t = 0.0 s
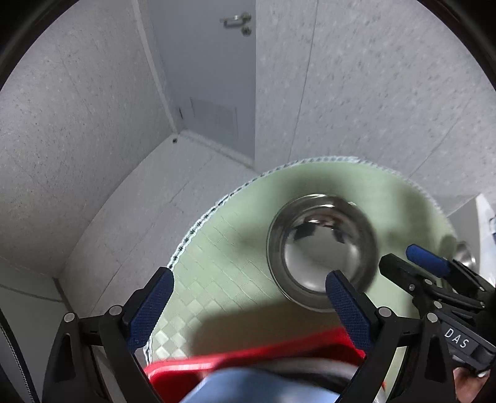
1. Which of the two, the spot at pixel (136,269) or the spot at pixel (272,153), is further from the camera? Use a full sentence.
Comparing the spot at pixel (272,153) and the spot at pixel (136,269), the more distant object is the spot at pixel (136,269).
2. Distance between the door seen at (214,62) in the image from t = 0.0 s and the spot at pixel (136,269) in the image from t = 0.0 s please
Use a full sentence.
The segment joining the door seen at (214,62) in the image from t = 0.0 s and the spot at pixel (136,269) in the image from t = 0.0 s has a length of 1359 mm.
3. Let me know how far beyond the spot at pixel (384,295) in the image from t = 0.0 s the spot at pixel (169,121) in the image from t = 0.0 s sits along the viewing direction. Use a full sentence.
Along the optical axis, the spot at pixel (169,121) in the image from t = 0.0 s is offset behind the spot at pixel (384,295) in the image from t = 0.0 s by 1228 mm.
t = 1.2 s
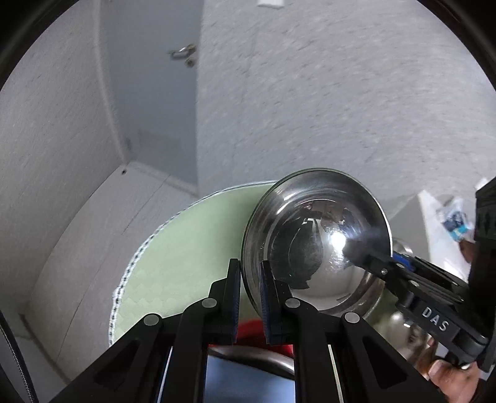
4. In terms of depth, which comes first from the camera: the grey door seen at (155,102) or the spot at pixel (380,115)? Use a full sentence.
Of the two, the grey door seen at (155,102) and the spot at pixel (380,115), the one nearest the camera is the spot at pixel (380,115).
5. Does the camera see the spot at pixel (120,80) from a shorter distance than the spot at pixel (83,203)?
Yes
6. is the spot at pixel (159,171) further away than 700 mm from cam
Yes
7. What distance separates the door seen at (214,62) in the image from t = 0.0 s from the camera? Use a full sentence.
Measured from the camera, the door seen at (214,62) in the image from t = 0.0 s is 765 mm away.
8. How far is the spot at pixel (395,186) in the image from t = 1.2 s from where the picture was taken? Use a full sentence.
The distance from the camera to the spot at pixel (395,186) in the image from t = 1.2 s is 574 mm.
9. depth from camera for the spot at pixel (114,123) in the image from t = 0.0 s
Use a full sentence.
From the look of it, the spot at pixel (114,123) in the image from t = 0.0 s is 1037 mm from the camera.
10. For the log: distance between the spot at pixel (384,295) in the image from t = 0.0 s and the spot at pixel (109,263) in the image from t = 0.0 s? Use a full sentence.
The segment joining the spot at pixel (384,295) in the image from t = 0.0 s and the spot at pixel (109,263) in the image from t = 0.0 s has a length of 1573 mm.
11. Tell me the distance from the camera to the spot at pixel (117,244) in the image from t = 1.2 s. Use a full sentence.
Relative to the camera, the spot at pixel (117,244) in the image from t = 1.2 s sits at a depth of 1186 mm.
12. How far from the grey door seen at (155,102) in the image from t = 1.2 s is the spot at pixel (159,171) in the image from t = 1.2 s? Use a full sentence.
Measured in 3D, the distance from the spot at pixel (159,171) in the image from t = 1.2 s to the grey door seen at (155,102) in the image from t = 1.2 s is 609 mm.
